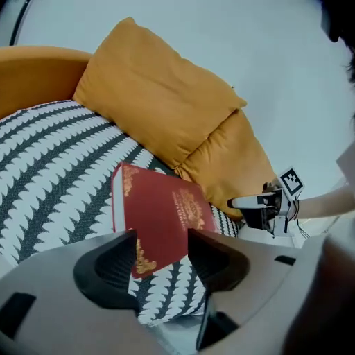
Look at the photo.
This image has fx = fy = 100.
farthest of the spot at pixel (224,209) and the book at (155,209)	The spot at pixel (224,209)
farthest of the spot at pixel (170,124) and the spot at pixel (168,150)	The spot at pixel (168,150)
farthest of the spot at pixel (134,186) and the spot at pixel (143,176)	The spot at pixel (143,176)
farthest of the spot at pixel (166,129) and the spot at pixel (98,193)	The spot at pixel (166,129)
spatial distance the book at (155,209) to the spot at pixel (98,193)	0.105 m
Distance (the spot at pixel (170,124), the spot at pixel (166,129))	0.019 m
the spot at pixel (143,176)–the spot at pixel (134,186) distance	0.031 m
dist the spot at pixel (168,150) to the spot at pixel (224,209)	0.428 m
